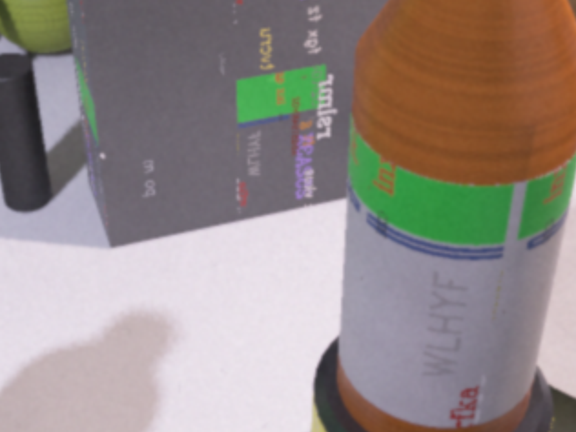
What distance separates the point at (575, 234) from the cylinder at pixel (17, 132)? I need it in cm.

28 centimeters.

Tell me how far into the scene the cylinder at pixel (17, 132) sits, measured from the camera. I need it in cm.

55 centimeters.

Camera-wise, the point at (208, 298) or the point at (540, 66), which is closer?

The point at (540, 66).

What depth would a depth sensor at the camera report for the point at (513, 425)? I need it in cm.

38 centimeters.

